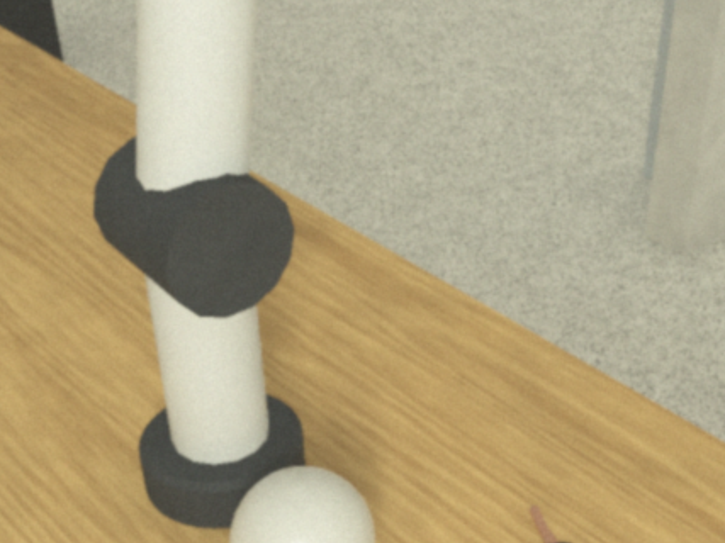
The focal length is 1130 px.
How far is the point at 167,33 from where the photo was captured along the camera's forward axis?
51.8cm

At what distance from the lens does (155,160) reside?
547 millimetres

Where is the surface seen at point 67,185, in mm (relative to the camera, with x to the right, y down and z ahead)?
(-259, -74, 1013)

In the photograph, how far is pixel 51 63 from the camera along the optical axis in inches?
49.91

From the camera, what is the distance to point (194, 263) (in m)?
0.547

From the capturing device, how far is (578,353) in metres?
1.977

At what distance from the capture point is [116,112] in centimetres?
114.8

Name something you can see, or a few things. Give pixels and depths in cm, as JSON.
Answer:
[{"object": "ball", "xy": [303, 538], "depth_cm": 54.1}]

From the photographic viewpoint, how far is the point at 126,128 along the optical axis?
111.6 cm

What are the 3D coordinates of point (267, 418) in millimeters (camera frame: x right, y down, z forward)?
(-55, 85, 657)

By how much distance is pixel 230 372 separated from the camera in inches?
23.83
